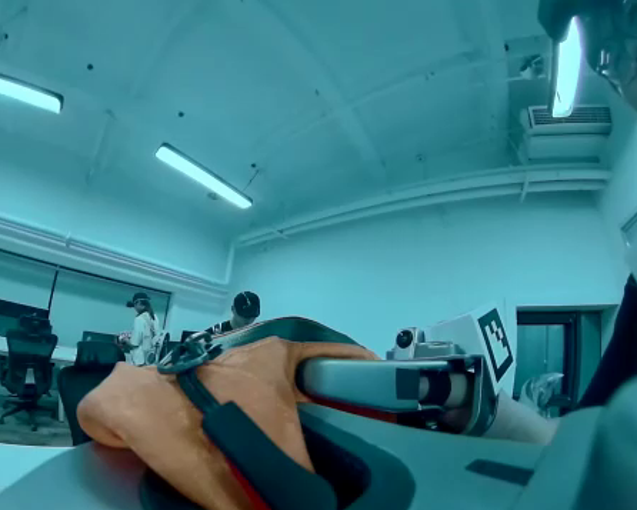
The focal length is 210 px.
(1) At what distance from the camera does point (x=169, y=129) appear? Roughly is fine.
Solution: The camera is 80 inches from point (x=169, y=129).
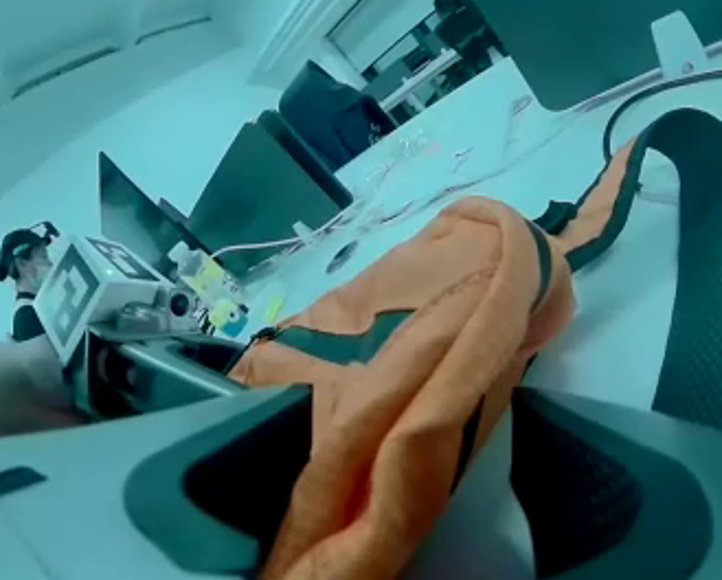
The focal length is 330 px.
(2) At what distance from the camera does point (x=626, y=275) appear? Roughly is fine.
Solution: The camera is 6 inches from point (x=626, y=275).
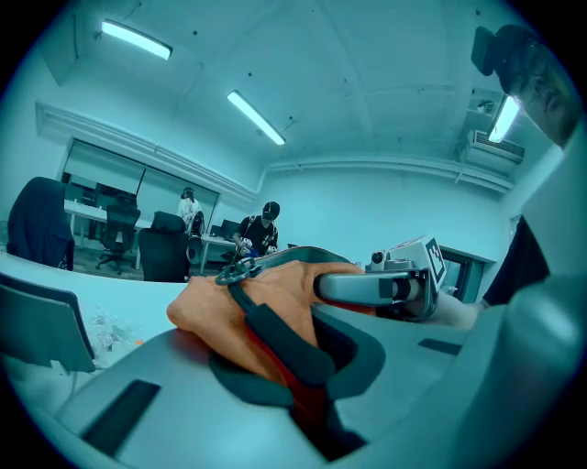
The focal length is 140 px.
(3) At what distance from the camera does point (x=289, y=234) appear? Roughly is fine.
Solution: The camera is 116 inches from point (x=289, y=234).
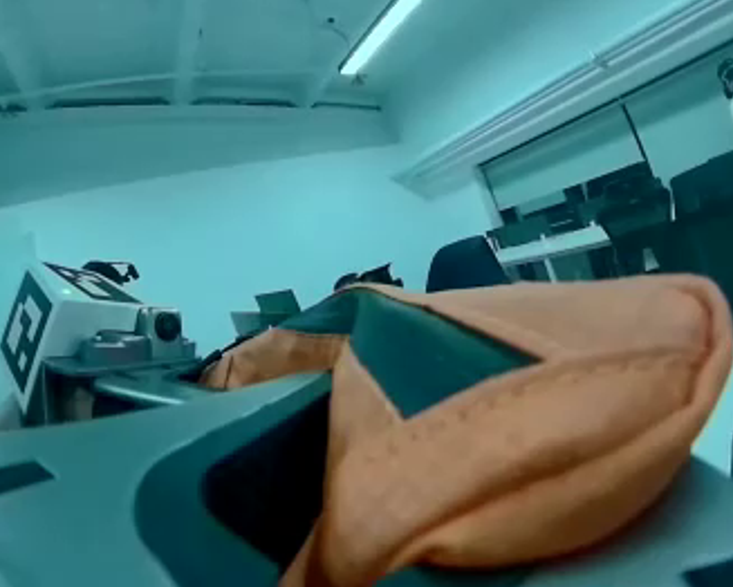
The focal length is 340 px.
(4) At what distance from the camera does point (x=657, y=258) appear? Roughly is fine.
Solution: The camera is 78 inches from point (x=657, y=258).
